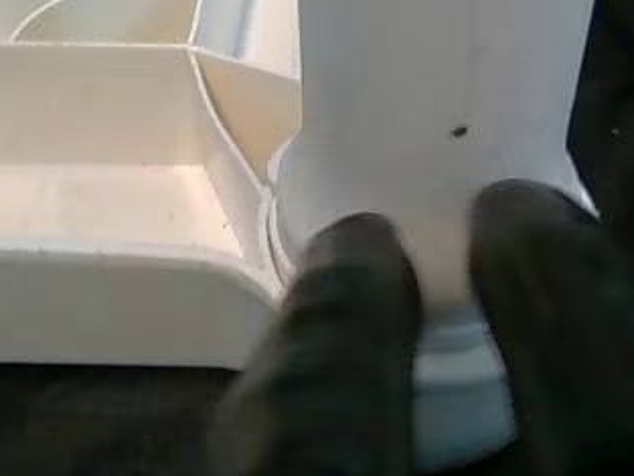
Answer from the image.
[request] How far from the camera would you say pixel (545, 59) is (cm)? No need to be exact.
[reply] It's about 9 centimeters away.
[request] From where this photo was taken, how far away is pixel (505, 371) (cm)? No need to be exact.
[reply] That's 7 centimeters.
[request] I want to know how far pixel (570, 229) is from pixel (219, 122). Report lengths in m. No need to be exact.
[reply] It comes to 0.07 meters.
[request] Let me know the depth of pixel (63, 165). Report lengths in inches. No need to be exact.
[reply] It's roughly 6 inches from the lens.
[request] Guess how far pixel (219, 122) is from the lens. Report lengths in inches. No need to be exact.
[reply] Looks like 5 inches.
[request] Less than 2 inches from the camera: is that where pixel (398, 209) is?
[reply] nope
